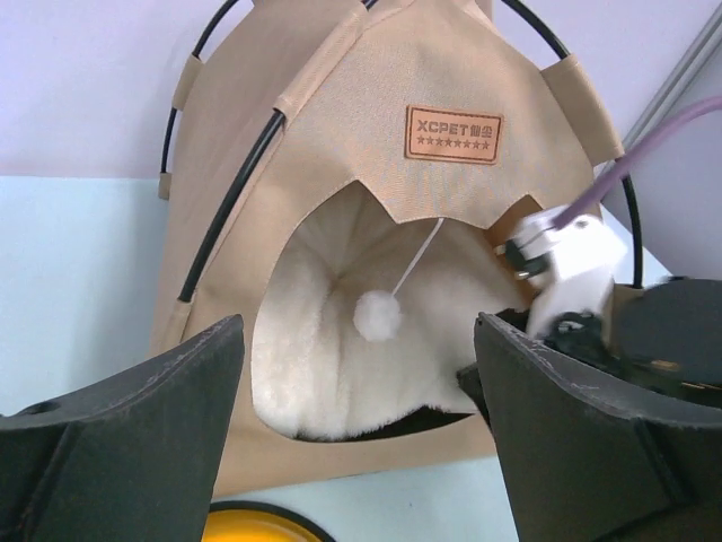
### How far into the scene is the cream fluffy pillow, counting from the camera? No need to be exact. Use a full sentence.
The z-distance from the camera to the cream fluffy pillow is 363 millimetres.

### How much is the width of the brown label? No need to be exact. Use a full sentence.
The width across the brown label works out to 28 millimetres.

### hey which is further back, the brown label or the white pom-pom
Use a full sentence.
Of the brown label and the white pom-pom, the camera is farther from the white pom-pom.

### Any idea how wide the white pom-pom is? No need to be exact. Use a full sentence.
Edge to edge, the white pom-pom spans 42 millimetres.

